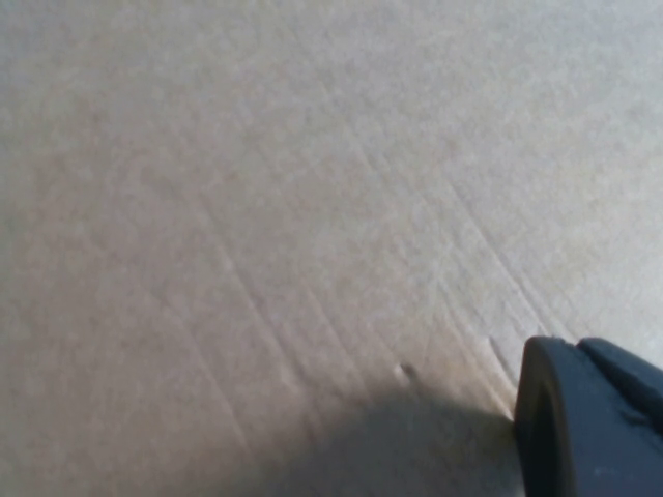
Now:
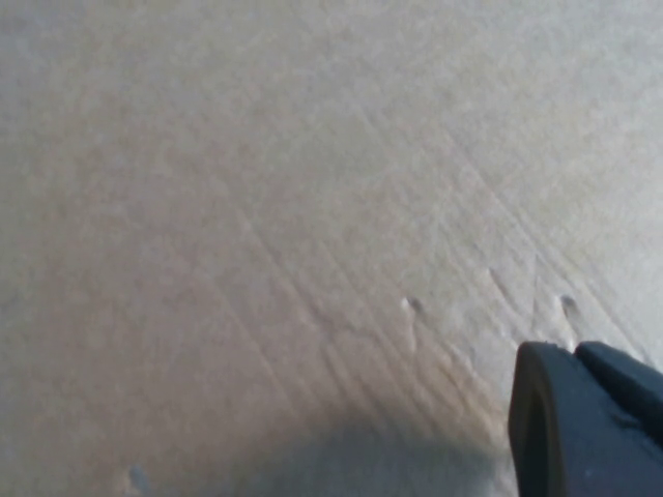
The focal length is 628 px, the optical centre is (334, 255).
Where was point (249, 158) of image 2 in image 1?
[236, 188]
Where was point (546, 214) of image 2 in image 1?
[549, 283]
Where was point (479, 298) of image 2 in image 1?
[478, 370]
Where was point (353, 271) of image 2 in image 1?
[344, 328]
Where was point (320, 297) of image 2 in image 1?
[305, 355]
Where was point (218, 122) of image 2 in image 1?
[204, 144]
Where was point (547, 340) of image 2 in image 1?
hidden
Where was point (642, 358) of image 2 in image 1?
hidden
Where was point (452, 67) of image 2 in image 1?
[457, 115]
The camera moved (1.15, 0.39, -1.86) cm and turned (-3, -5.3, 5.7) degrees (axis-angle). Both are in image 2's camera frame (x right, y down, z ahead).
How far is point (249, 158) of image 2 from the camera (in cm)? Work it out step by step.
Match in image 1: (236, 188)
Lens distortion: small
Without the rotation = (236, 188) rotated by (3, 5.3, -5.7) degrees = (287, 163)
Disparity in x = 287 - 249 = 38 px
Pixels from centre = 287 - 334 = -47 px
Depth = (focal length * move right - pixels from centre * move ahead) / disparity = (628 * 1.15 - (-47) * (-1.86)) / 38 = (722.2 - 87.42) / 38 = 634.78 / 38 = 16.7 cm
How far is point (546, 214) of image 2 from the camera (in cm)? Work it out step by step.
Match in image 1: (549, 283)
Lens distortion: small
Without the rotation = (549, 283) rotated by (3, 5.3, -5.7) degrees = (616, 225)
Disparity in x = 616 - 546 = 70 px
Pixels from centre = 616 - 334 = 282 px
Depth = (focal length * move right - pixels from centre * move ahead) / disparity = (628 * 1.15 - 282 * (-1.86)) / 70 = (722.2 - (-524.52)) / 70 = 1246.72 / 70 = 17.8 cm
